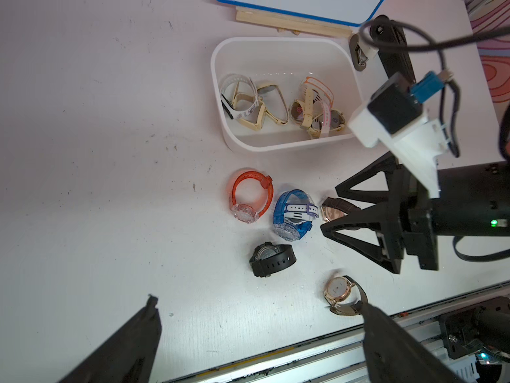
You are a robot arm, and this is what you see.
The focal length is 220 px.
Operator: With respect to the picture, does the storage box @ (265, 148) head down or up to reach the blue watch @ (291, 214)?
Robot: down
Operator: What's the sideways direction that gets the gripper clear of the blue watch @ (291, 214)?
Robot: left
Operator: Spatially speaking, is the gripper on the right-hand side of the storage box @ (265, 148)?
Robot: no
